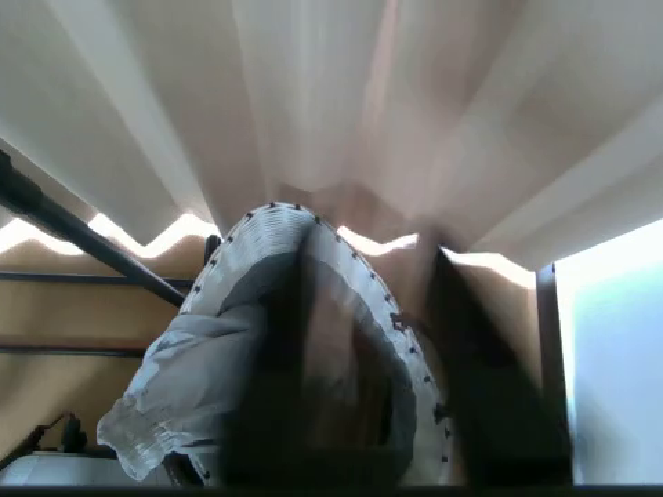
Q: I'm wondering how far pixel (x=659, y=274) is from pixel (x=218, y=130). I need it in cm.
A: 75.9
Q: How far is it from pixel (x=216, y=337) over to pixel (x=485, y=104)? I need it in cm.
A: 47.0
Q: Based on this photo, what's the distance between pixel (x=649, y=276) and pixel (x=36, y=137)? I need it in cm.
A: 98.9
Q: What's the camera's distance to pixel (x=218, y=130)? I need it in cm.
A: 58.3
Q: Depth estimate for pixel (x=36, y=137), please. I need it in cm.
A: 58.6
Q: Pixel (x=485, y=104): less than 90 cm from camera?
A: Yes.
